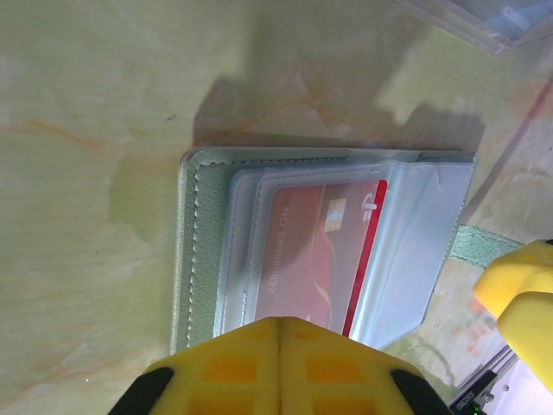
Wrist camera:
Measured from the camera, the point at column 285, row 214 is 9.6 centimetres away.
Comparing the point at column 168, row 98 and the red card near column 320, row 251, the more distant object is the red card near column 320, row 251.
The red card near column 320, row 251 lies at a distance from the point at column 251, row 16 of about 7.0 centimetres.
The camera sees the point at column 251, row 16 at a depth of 7.8 centimetres.
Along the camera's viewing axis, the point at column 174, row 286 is 9.0 centimetres out.
